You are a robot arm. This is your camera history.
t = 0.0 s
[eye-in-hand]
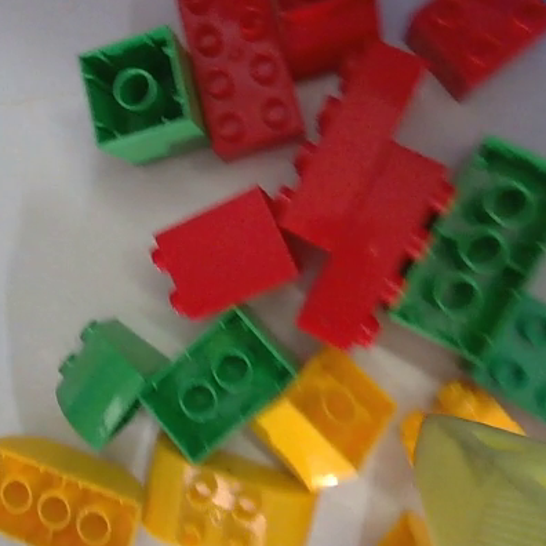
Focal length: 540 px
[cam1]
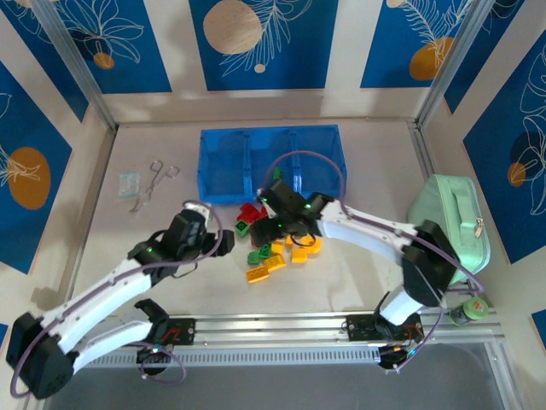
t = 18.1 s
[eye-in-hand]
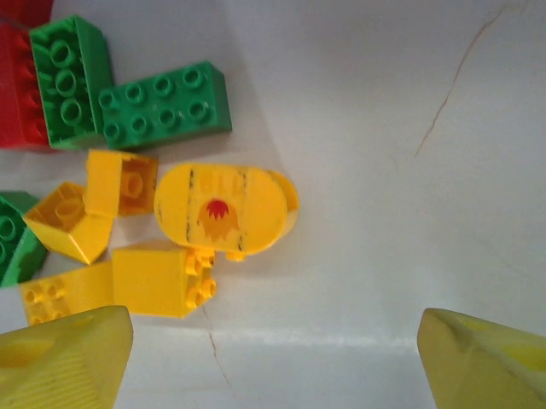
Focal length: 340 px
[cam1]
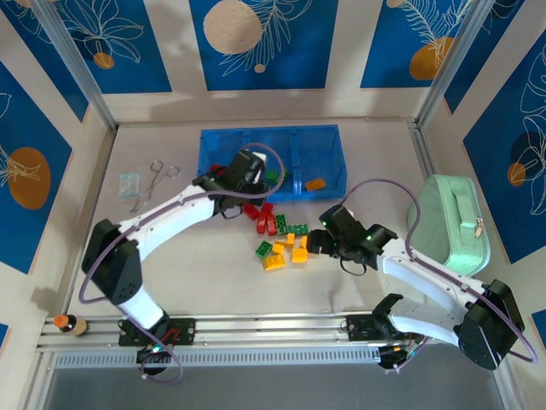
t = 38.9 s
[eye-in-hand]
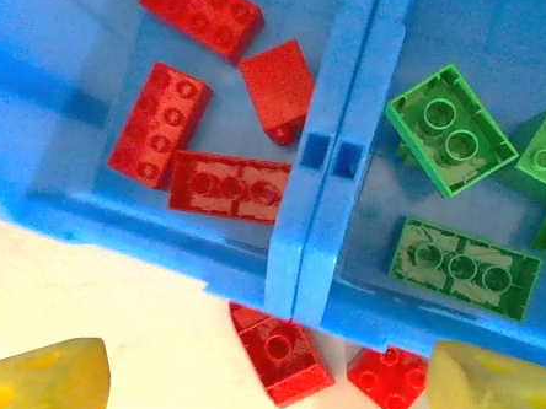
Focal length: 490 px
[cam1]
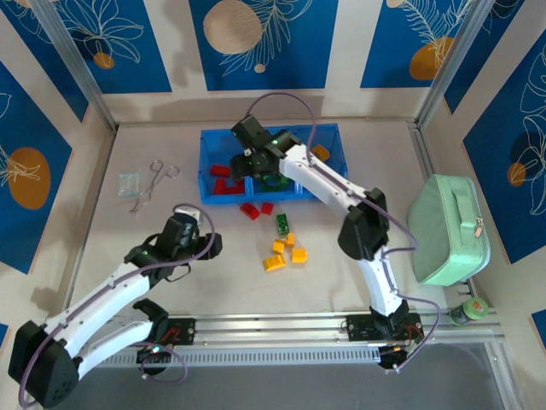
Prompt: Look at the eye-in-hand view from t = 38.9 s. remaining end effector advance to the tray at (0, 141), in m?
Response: Approx. 0.125 meters.

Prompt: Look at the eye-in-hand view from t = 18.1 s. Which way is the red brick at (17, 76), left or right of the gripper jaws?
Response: Hmm, left.

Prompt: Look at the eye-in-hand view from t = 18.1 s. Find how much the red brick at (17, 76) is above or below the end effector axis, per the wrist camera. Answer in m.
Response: Should be 0.054 meters up.

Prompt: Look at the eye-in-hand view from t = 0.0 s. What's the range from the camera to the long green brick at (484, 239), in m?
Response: About 0.167 meters from the camera.

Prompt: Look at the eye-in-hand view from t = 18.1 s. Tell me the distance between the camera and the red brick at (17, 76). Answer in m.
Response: I'd estimate 0.174 meters.

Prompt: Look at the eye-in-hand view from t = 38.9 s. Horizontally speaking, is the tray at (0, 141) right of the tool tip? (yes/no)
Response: no

